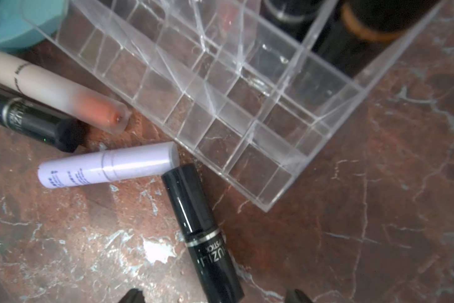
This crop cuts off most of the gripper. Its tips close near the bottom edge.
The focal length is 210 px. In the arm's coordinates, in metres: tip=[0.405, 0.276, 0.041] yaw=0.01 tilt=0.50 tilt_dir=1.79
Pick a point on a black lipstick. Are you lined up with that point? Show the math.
Black lipstick: pixel (200, 228)
Where the gripper would land: (217, 283)
Error right in the image ~ -0.010 m
Error up in the image ~ 0.027 m
Image right, in the arm's axes = (cos(yaw), sin(yaw)) = (cos(0.01), sin(0.01)) = (1.000, 0.010)
Image up, in the arm's axes = (-sin(yaw), cos(yaw)) = (-0.010, 1.000)
Move = error right * image right + error up * image up = -0.010 * (1.000, 0.010) + 0.027 * (-0.010, 1.000) = (-0.010, 0.027) m
New position = tip + move = (0.405, 0.276) + (-0.010, 0.027) = (0.395, 0.303) m
Length of the move = sqrt((-0.010)**2 + 0.027**2) = 0.029 m
Lined up (within 0.02 m)? 0.029 >= 0.02, so no
